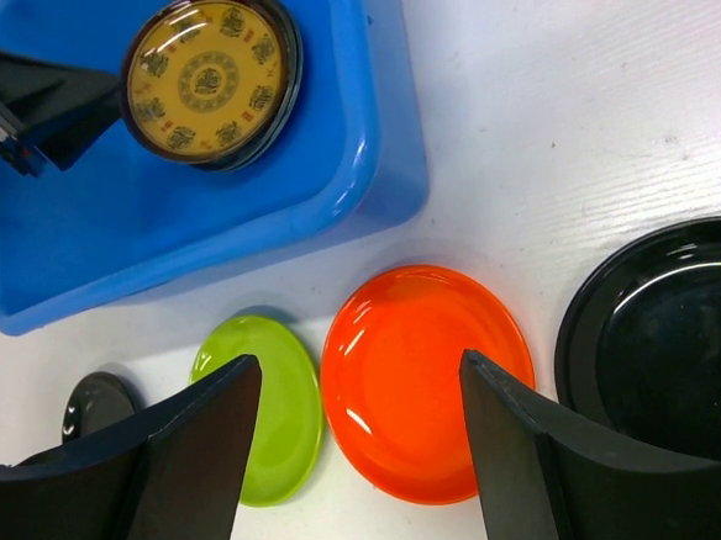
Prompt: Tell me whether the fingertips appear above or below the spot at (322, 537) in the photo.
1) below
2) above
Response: 2

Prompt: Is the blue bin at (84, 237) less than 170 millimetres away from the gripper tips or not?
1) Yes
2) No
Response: 2

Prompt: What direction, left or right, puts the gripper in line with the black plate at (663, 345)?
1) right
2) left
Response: 1

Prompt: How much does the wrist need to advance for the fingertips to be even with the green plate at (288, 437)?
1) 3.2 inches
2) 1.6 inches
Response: 1

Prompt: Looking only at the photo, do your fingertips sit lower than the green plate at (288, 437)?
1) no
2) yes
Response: 1

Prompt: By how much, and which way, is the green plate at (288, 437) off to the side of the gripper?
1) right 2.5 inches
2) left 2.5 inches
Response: 2

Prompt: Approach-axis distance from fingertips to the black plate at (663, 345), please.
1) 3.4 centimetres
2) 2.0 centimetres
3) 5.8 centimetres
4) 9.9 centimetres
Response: 3

